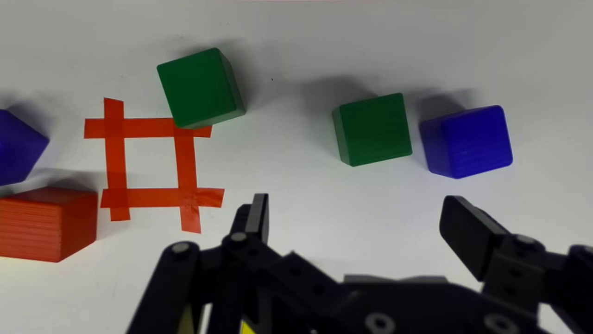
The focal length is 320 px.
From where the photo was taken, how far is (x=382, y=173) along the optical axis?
0.984ft

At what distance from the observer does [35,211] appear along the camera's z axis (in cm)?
25.1

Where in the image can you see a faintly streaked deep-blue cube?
[479, 142]

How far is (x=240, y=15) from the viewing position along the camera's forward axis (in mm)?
284

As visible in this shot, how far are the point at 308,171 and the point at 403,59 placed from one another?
5.29 inches

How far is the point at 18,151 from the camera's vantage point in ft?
0.874

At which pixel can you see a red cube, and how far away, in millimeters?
(30, 228), 253 millimeters

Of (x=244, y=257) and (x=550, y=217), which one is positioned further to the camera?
(x=550, y=217)

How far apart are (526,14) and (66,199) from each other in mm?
436

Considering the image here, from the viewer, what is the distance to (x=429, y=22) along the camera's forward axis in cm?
28.6

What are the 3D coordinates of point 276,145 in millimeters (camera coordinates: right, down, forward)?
(-14, -19, 297)

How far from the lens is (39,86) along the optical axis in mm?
291

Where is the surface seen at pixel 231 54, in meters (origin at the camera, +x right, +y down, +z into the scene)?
(-0.055, -0.102, 0.288)

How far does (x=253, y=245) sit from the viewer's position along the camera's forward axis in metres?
0.111

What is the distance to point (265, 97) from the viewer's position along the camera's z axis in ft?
0.958

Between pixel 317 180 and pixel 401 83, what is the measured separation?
0.118 m

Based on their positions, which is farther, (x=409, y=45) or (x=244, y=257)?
(x=409, y=45)

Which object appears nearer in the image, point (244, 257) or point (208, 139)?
point (244, 257)

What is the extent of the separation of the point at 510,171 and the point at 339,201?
16.4 centimetres
